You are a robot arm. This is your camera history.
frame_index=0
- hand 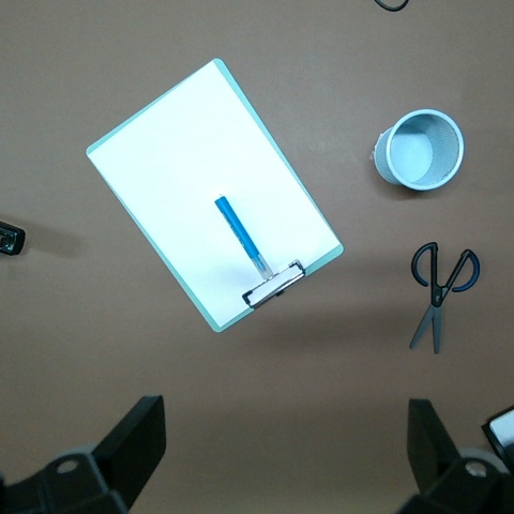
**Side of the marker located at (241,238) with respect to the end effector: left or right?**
left

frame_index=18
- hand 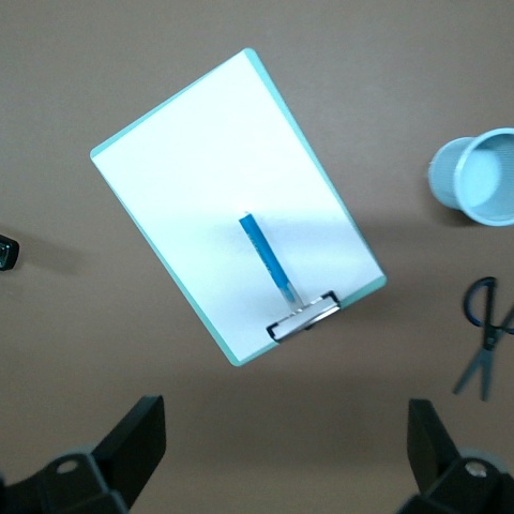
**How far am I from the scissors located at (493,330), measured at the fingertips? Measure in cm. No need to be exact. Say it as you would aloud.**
forty-two centimetres

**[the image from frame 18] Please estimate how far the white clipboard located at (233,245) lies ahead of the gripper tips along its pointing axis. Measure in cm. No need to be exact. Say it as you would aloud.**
thirty-four centimetres

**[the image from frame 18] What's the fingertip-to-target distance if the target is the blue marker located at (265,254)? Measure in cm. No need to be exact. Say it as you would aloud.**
thirty-three centimetres

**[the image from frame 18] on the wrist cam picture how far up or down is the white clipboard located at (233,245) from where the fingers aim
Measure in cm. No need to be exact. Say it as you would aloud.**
up by four centimetres

